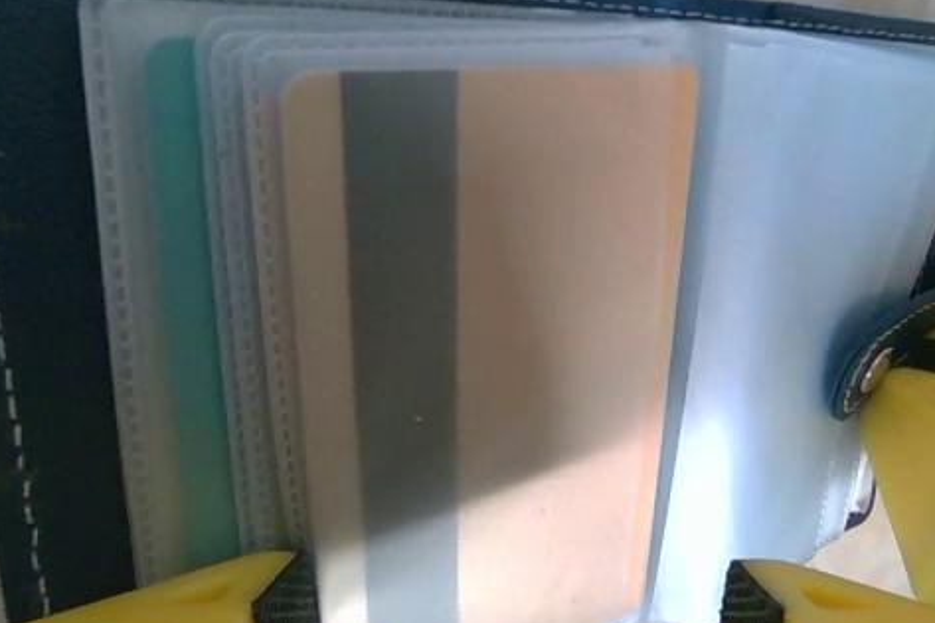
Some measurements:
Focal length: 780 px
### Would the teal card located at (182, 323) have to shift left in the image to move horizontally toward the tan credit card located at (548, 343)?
No.

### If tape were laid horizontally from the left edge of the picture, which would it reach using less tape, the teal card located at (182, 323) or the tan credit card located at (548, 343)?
The teal card.

